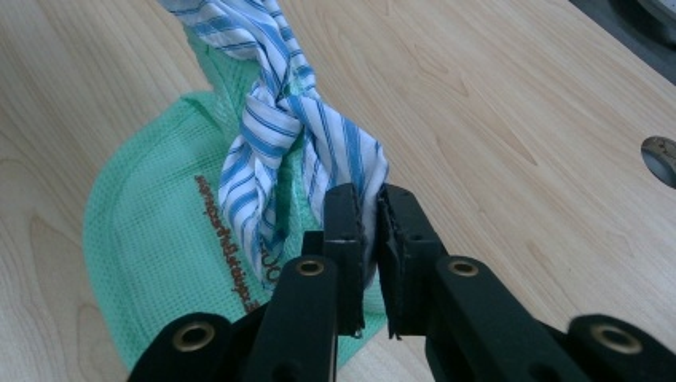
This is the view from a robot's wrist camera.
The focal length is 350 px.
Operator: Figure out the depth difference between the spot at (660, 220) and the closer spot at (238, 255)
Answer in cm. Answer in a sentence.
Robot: Taking the spot at (238, 255) as the reference, the spot at (660, 220) is farther away by 5.7 centimetres.
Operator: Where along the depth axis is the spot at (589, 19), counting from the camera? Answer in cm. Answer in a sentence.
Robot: The depth of the spot at (589, 19) is 33.3 centimetres.
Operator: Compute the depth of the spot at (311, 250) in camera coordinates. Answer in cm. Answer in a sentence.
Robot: Measured from the camera, the spot at (311, 250) is 7.9 centimetres away.
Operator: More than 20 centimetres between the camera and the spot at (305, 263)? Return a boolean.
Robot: false
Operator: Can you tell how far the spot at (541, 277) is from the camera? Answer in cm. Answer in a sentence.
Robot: The spot at (541, 277) is at a depth of 21.0 centimetres.
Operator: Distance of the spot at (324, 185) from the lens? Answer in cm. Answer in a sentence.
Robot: The picture puts the spot at (324, 185) at a depth of 9.5 centimetres.
